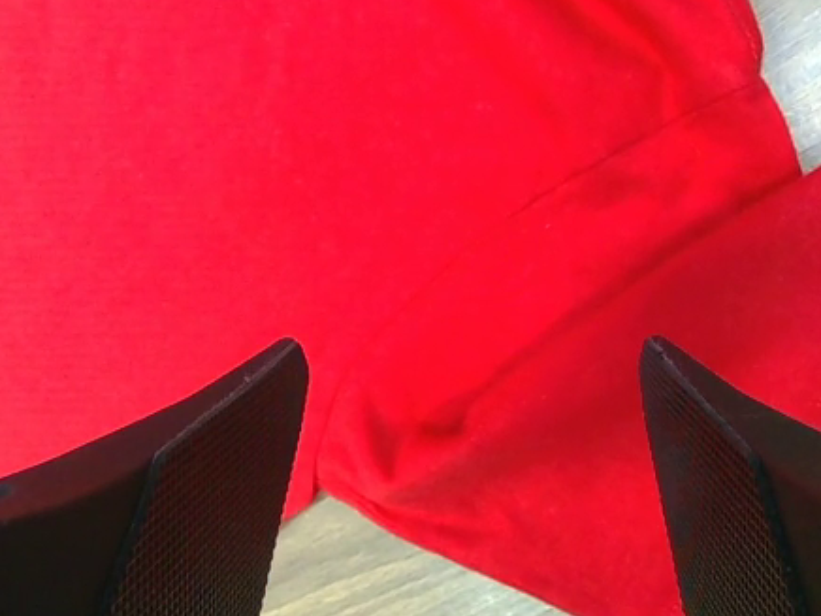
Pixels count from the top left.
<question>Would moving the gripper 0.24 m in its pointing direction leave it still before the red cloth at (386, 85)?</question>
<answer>Nope.</answer>
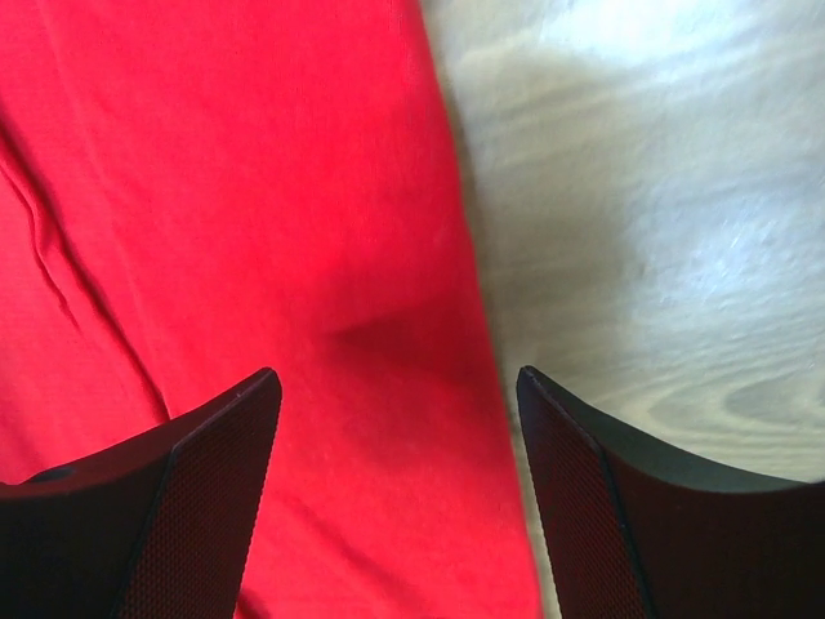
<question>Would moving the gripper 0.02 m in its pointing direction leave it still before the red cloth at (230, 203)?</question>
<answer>Yep.</answer>
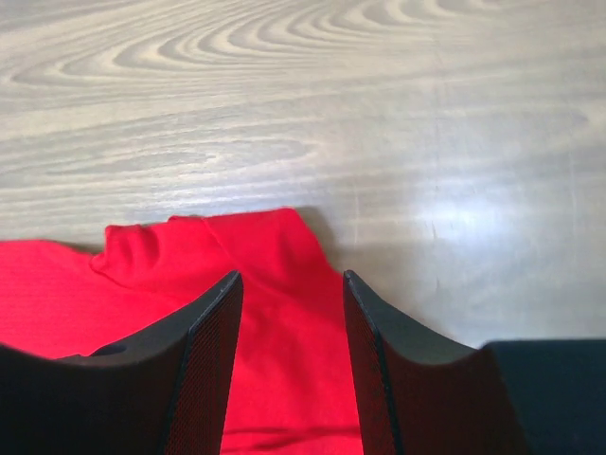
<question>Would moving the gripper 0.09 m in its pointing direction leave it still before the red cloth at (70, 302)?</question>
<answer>Nope.</answer>
